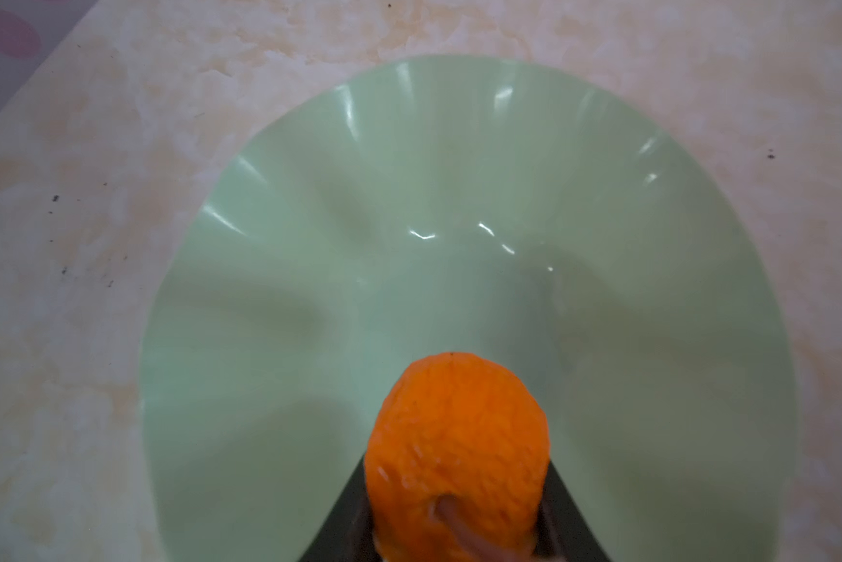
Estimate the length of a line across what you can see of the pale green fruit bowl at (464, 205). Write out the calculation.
Real size: about 22.1 cm
Edges: (152, 309), (777, 309)
Size in the image = 777 - 152 = 625 px
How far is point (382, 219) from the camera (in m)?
0.174
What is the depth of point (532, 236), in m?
0.166
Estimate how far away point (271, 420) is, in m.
0.148
